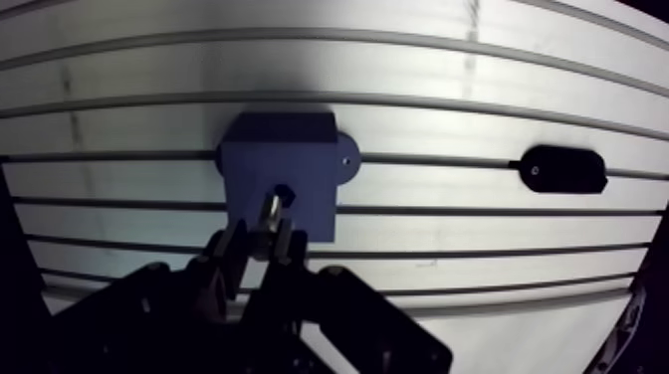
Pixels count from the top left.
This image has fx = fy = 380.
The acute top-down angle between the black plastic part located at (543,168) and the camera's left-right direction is 3°.
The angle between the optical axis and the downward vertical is 27°.
